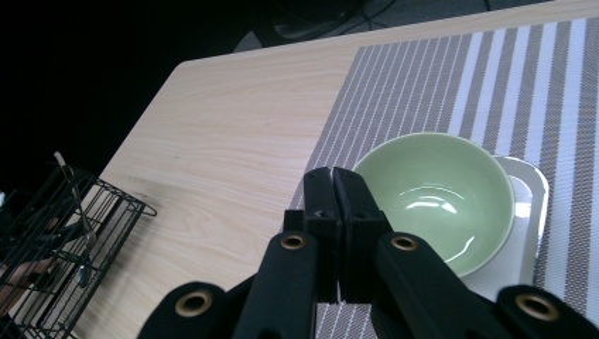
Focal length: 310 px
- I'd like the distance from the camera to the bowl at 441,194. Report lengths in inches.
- 10.6 in
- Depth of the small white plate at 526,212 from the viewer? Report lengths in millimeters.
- 245 mm
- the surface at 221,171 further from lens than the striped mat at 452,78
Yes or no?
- Yes
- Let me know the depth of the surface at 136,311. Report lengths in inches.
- 15.6 in
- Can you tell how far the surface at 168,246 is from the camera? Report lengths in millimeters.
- 431 mm
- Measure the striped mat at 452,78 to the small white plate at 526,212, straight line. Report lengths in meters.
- 0.174 m
